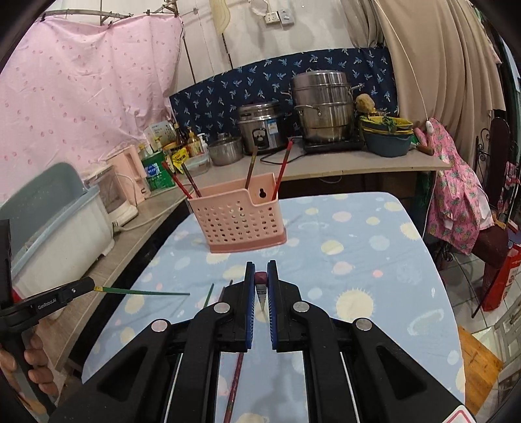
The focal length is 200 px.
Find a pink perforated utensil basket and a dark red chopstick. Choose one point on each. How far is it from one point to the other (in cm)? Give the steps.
Pink perforated utensil basket: at (237, 219), depth: about 41.4 cm
Dark red chopstick: at (290, 144), depth: about 39.2 cm
Gap across the image: about 18.7 cm
Depth gap = 41.4 - 39.2 = 2.2 cm
Distance = sqrt(gap across the image^2 + depth gap^2) = sqrt(18.7^2 + 2.2^2) = 18.8 cm
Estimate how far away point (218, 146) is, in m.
0.907
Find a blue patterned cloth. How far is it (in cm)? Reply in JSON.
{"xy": [207, 106], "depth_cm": 112.8}
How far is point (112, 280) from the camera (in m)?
0.371
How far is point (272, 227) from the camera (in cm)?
42.6
